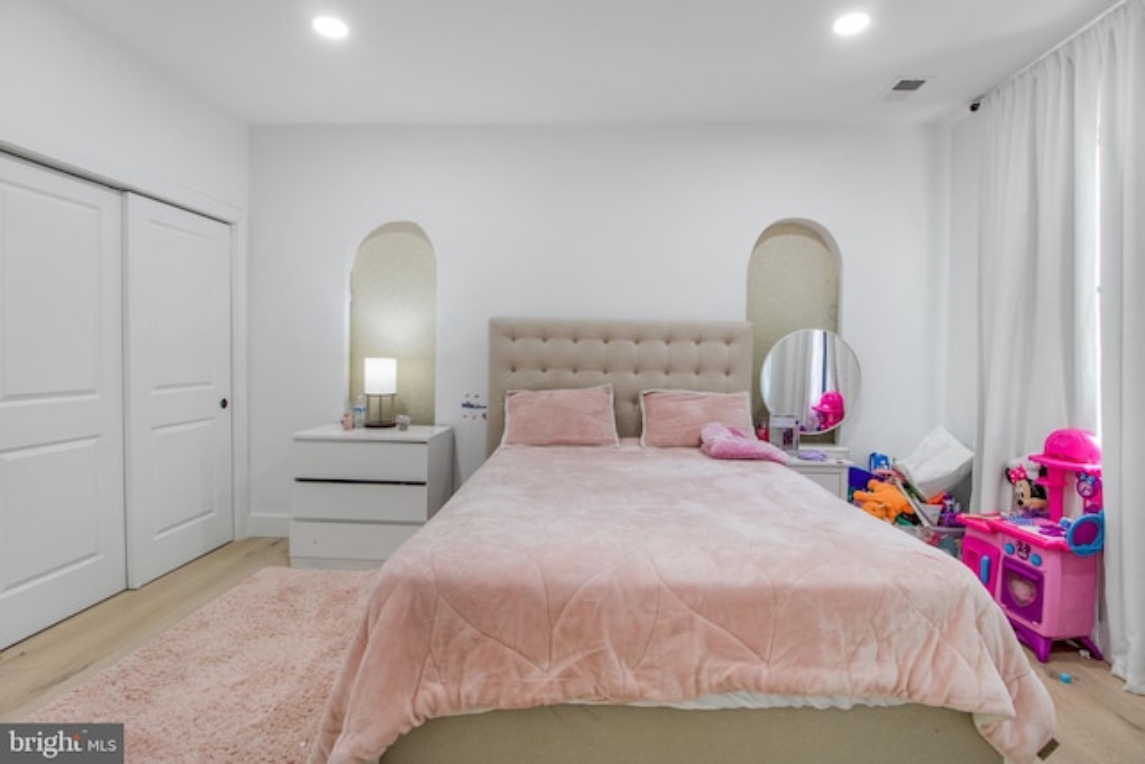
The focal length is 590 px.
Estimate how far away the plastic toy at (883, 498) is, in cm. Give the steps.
Endpoints: (856, 490), (910, 515)
Actual size ≈ 31.4 cm
Apparent size = √((910 − 856)² + (515 − 490)²) = 60 px
Distance = focal length × actual size / apparent size = 590 × 31.4 / 60 = 308.8 cm
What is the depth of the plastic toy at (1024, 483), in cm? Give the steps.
Endpoints: (1025, 457), (1030, 517)
Actual size ≈ 26.9 cm
Apparent size = √((1030 − 1025)² + (517 − 457)²) = 60 px
Distance = focal length × actual size / apparent size = 590 × 26.9 / 60 = 264.5 cm
